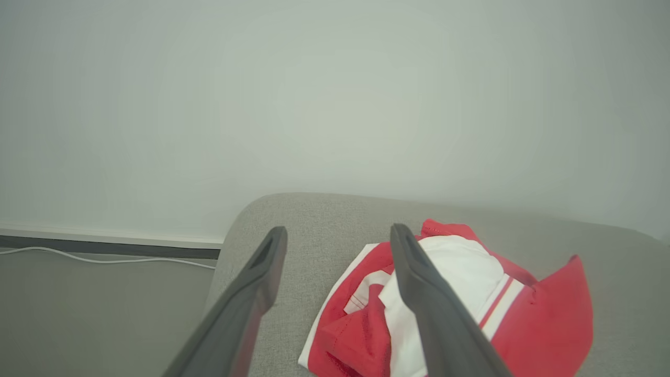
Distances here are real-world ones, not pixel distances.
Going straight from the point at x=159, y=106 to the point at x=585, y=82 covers 0.896 metres.
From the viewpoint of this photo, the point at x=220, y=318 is 0.067 metres away.
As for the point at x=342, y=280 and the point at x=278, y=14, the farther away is the point at x=278, y=14.
